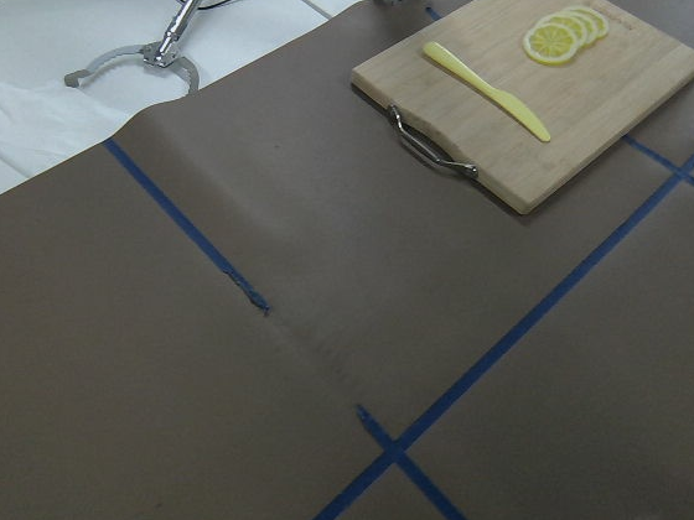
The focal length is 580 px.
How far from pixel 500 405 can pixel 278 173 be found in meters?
0.284

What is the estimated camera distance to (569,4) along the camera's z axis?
0.693 meters

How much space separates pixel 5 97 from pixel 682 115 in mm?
804

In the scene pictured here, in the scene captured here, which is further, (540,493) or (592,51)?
(592,51)

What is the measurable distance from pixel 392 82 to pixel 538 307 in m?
0.278

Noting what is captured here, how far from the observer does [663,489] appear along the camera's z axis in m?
0.405

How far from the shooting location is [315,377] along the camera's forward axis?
17.14 inches

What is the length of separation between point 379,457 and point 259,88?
396 mm

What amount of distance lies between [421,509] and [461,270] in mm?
199

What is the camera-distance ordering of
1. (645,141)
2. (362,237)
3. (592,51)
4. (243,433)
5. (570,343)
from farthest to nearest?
1. (592,51)
2. (645,141)
3. (362,237)
4. (570,343)
5. (243,433)

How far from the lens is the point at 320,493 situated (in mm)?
390

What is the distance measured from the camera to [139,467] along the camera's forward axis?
1.285ft

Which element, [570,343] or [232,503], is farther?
[570,343]

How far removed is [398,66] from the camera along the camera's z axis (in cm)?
61.7

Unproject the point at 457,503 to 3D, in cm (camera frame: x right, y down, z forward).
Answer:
(7.5, 16.6, 39.2)

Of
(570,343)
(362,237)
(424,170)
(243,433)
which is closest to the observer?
(243,433)

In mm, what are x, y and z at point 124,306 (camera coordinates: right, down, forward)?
(-179, 37, 459)

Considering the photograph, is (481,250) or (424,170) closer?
(481,250)

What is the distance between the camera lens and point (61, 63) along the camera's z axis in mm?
770

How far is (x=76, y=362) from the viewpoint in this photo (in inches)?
16.94

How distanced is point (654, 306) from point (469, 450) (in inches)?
8.29

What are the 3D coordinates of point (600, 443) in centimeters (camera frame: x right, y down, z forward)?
(18.4, 13.4, 42.0)

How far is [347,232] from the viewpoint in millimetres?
512
